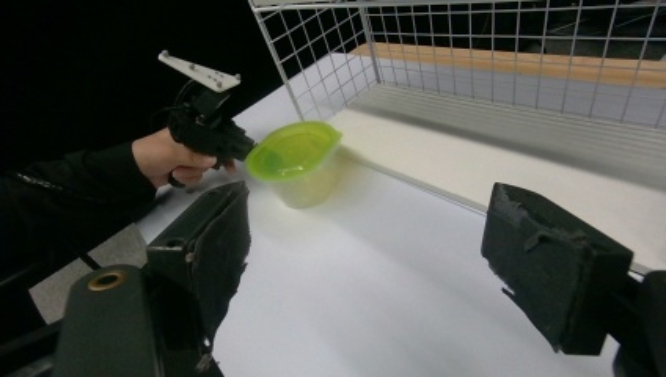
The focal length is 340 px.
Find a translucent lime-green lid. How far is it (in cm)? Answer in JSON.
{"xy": [289, 153], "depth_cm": 42.5}
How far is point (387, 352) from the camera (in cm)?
25.0
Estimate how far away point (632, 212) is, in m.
0.257
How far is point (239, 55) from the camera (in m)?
1.134
